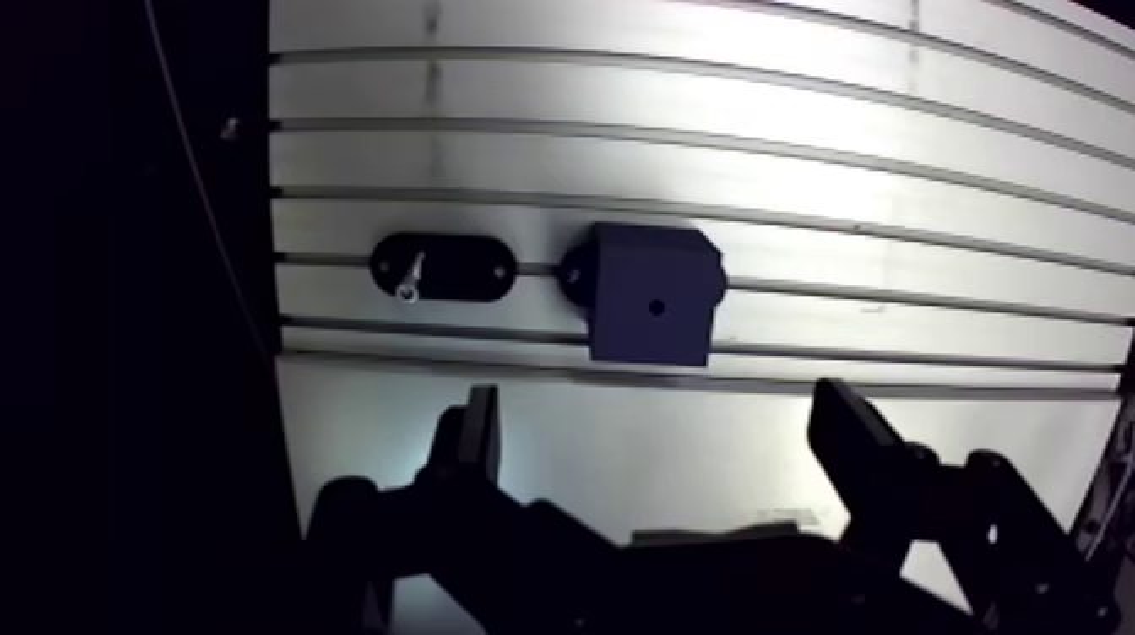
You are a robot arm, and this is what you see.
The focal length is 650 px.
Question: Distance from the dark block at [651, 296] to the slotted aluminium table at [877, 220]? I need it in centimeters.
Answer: 19.8 centimeters

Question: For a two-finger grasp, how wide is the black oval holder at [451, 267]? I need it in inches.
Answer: 1.8 inches

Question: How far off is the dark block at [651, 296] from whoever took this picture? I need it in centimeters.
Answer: 38.6 centimeters

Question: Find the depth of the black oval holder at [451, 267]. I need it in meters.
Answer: 0.443 meters

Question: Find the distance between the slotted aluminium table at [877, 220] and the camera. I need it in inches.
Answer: 17.0 inches

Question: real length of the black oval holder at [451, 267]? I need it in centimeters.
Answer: 10.6 centimeters

